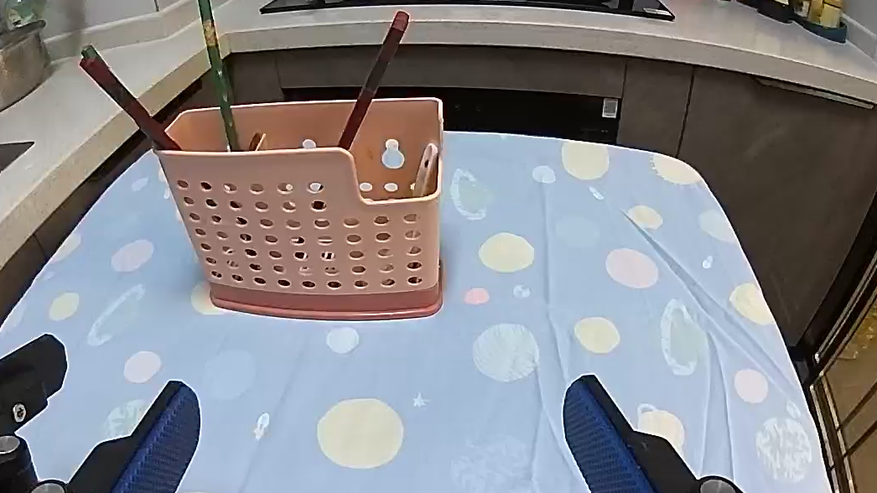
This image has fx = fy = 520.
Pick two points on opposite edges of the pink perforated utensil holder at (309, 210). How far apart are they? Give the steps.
True size ≈ 15.5 cm
Edges: (300, 103), (300, 317)
Size in the image = 317 - 103 = 214 px
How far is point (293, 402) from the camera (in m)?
0.327
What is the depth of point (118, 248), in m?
0.462
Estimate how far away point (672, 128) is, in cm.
76.4
